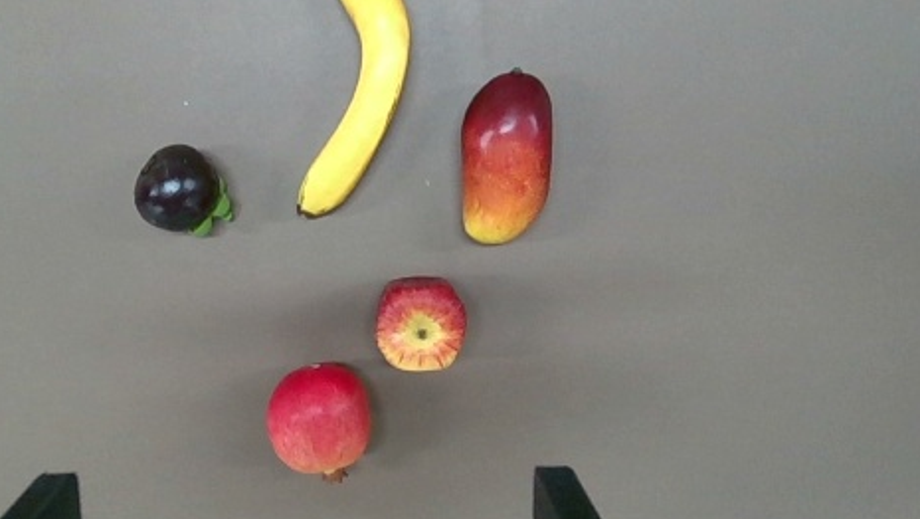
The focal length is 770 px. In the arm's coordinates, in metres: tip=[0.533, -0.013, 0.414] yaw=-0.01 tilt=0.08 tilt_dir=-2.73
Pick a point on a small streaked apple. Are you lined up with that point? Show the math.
Small streaked apple: at (418, 323)
Spot straight below the gripper: (386, 212)
Gap right in the image ≈ 0.023 m
Gap up in the image ≈ -0.069 m
Image right, in the arm's axes = (cos(yaw), sin(yaw)) = (cos(-0.01), sin(-0.01)) = (1.000, -0.010)
Image up, in the arm's axes = (-sin(yaw), cos(yaw)) = (0.010, 1.000)
Move = gap right × image right + gap up × image up = 0.023 × (1.000, -0.010) + (-0.069) × (0.010, 1.000) = (0.022, -0.069) m
Goal = tip + move = (0.533, -0.013) + (0.022, -0.069) = (0.555, -0.082) m
Length of the move = √(0.022² + (-0.069)²) = 0.072 m
Lined up (within 0.02 m)? 0.072 ≥ 0.02, so no
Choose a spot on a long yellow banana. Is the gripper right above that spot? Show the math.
Long yellow banana: at (367, 86)
Spot straight below the gripper: (386, 212)
Gap right in the image ≈ -0.011 m
Gap up in the image ≈ 0.094 m
Image right, in the arm's axes = (cos(yaw), sin(yaw)) = (cos(-0.01), sin(-0.01)) = (1.000, -0.010)
Image up, in the arm's axes = (-sin(yaw), cos(yaw)) = (0.010, 1.000)
Move = gap right × image right + gap up × image up = -0.011 × (1.000, -0.010) + 0.094 × (0.010, 1.000) = (-0.010, 0.094) m
Goal = tip + move = (0.533, -0.013) + (-0.010, 0.094) = (0.523, 0.081) m
Length of the move = √((-0.010)² + 0.094²) = 0.095 m
Lined up (within 0.02 m)? 0.095 ≥ 0.02, so no
